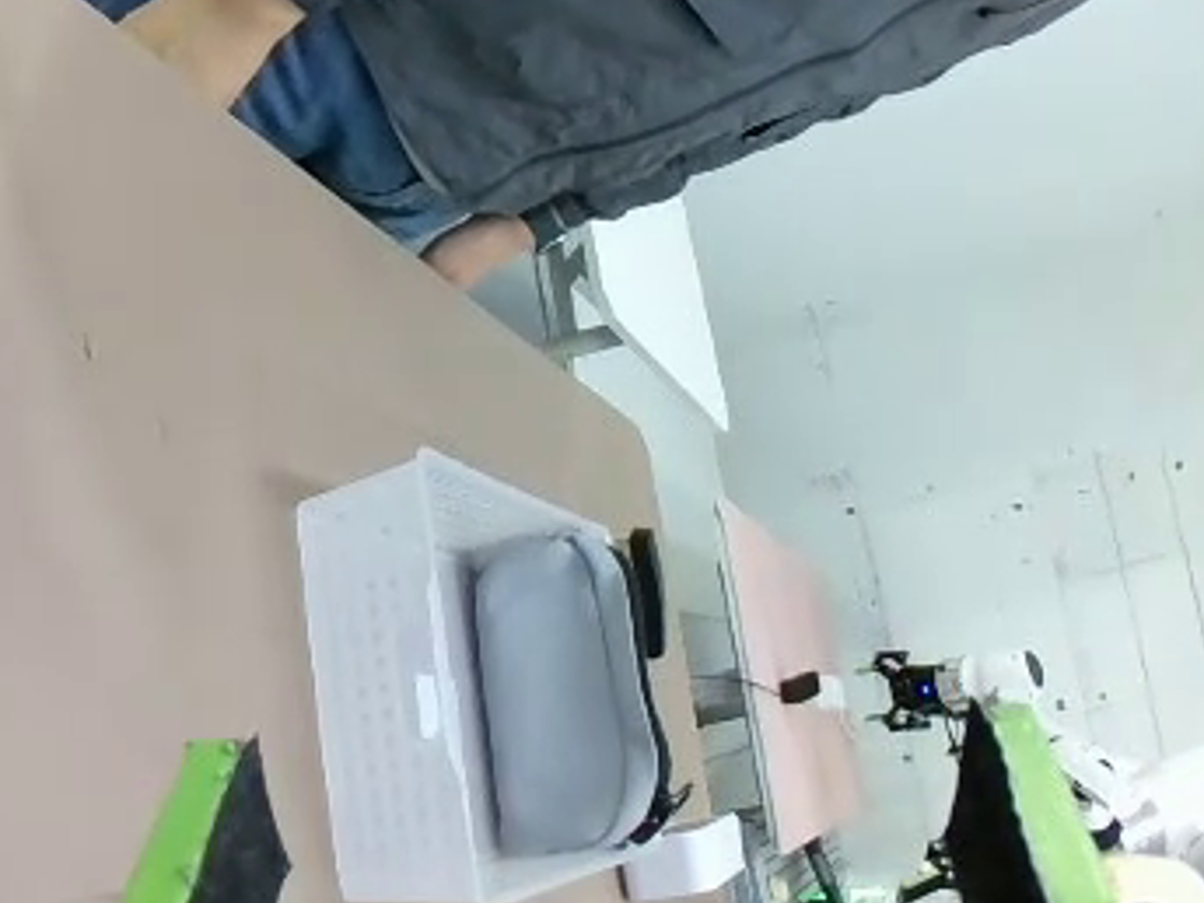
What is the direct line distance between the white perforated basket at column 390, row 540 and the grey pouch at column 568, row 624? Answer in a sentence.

It comes to 0.180 meters.

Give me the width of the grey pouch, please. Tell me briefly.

Probably around 0.097 meters.

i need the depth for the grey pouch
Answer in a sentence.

The grey pouch sits about 0.719 meters away.

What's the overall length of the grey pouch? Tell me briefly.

Looks like 0.185 meters.

